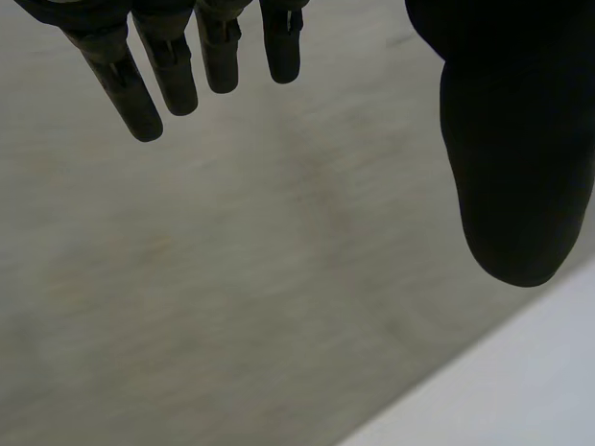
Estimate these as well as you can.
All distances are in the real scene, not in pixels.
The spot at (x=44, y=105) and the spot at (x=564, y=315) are 88.7 cm apart.
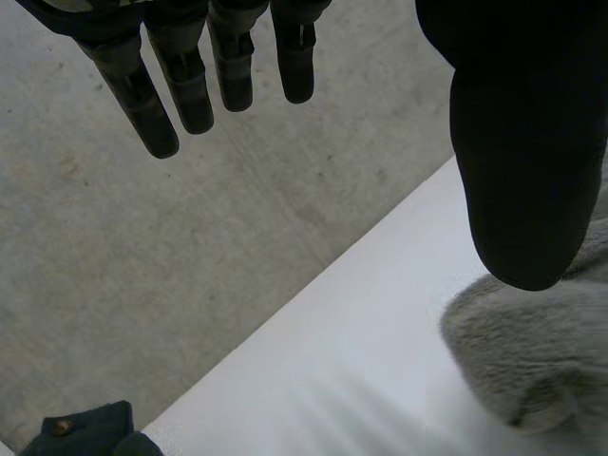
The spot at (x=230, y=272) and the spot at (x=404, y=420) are 43.4 cm apart.
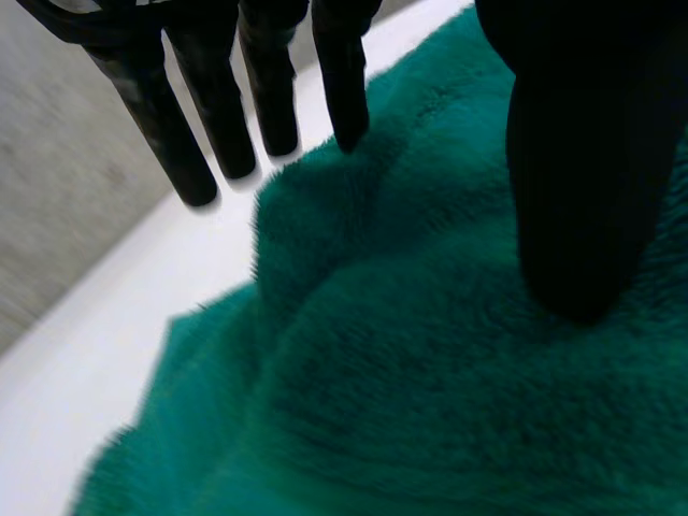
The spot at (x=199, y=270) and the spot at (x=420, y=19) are 46.5 cm apart.
